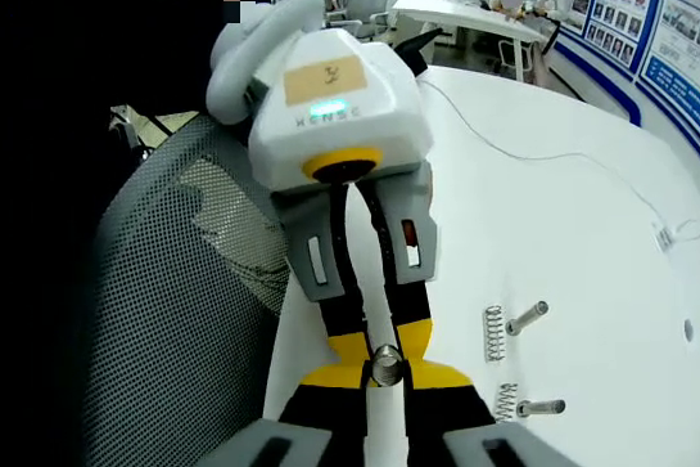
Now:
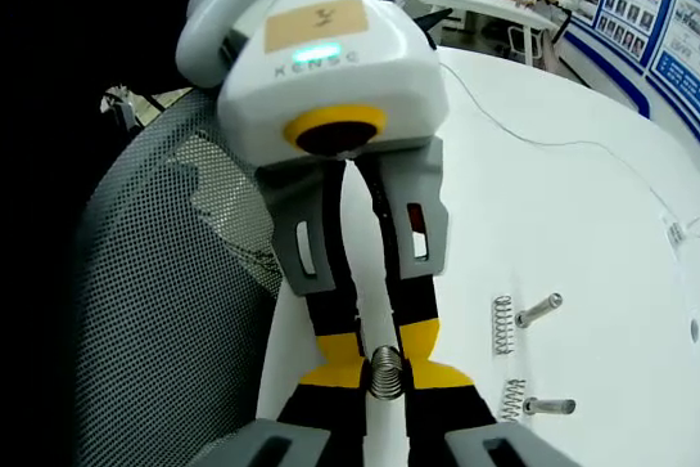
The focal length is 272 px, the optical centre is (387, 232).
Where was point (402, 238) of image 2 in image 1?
[398, 249]
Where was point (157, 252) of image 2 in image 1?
[167, 269]
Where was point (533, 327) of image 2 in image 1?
[523, 334]
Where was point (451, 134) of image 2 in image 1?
[442, 152]
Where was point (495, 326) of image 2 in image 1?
[486, 334]
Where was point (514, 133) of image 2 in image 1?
[503, 149]
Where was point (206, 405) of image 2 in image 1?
[213, 414]
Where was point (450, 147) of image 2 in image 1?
[440, 166]
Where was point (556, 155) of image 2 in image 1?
[544, 169]
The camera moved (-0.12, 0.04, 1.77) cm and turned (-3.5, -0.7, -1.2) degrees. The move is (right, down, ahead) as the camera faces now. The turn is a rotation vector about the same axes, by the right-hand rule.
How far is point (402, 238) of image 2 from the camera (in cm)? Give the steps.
In image 1: (398, 249)
Lens distortion: small
With the camera's turn undone = (398, 249) rotated by (3.5, 0.7, 1.2) degrees = (401, 233)
Parallax in y = 233 − 238 = -5 px, too small to triangulate
Estimated depth ≈ 11.7 cm
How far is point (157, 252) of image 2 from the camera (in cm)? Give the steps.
In image 1: (167, 269)
Lens distortion: too large to triangulate
Estimated depth ≈ 15.2 cm
